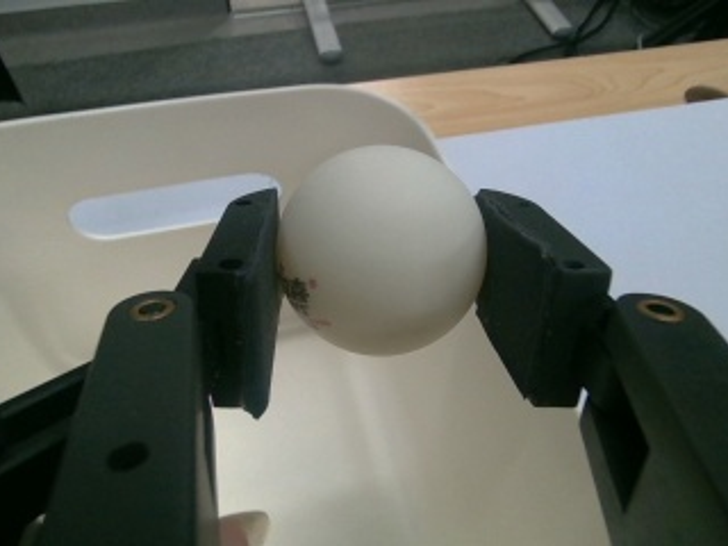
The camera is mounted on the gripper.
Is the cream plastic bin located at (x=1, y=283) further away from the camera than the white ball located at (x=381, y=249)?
yes

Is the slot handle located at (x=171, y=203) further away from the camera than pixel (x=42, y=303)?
yes

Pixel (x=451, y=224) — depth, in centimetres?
10.3 cm, roughly.

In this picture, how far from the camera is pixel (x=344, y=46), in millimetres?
About 1572 mm.

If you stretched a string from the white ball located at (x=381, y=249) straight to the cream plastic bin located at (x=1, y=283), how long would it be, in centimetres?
Best guess: 17.3 cm.

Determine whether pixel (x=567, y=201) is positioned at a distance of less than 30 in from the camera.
yes

